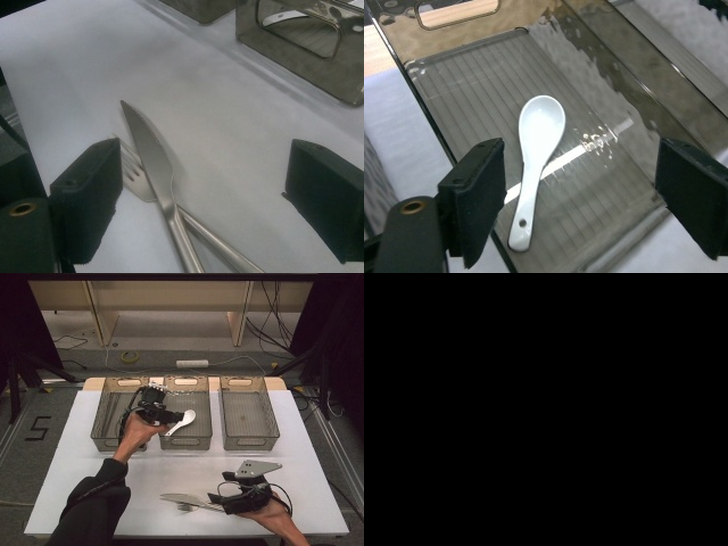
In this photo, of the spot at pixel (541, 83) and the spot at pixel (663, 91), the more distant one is the spot at pixel (541, 83).
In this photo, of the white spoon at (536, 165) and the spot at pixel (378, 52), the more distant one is the spot at pixel (378, 52).
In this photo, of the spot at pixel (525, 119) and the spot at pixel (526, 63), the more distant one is the spot at pixel (526, 63).
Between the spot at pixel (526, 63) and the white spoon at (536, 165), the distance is 133 millimeters.
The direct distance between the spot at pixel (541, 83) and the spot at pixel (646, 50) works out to 113 millimeters.
